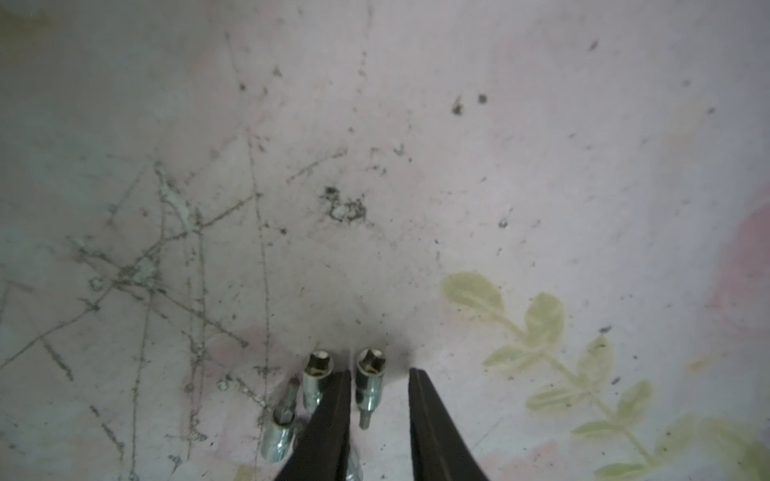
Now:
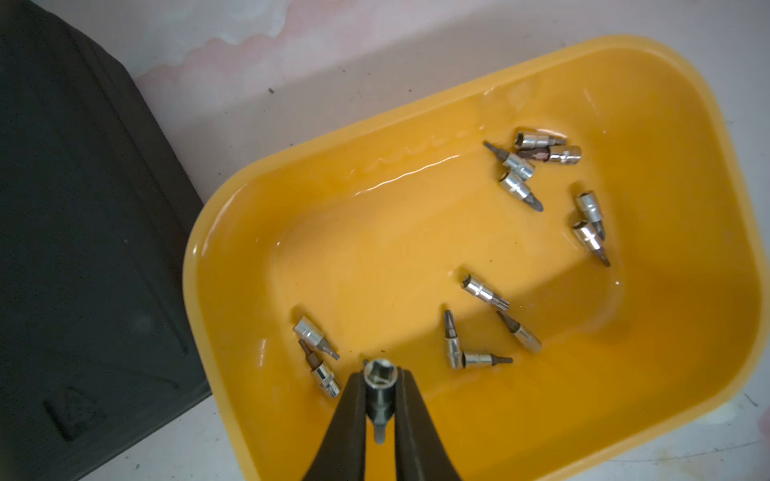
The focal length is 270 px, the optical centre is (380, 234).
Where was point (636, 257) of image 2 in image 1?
out of view
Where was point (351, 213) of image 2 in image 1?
out of view
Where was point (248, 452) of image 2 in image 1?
out of view
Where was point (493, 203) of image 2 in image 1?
out of view
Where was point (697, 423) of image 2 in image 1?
out of view
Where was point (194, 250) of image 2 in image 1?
out of view
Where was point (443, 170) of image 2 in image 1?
out of view
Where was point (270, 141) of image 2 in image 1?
out of view
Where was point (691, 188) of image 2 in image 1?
out of view
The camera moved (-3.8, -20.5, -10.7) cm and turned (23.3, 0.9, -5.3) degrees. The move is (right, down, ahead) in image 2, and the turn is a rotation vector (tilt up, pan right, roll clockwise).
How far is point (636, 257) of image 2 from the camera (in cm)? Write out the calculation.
In image 1: out of view, so can't triangulate
Depth: about 17.1 cm
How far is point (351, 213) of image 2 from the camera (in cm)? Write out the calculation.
In image 1: out of view, so can't triangulate
Depth: about 17.1 cm
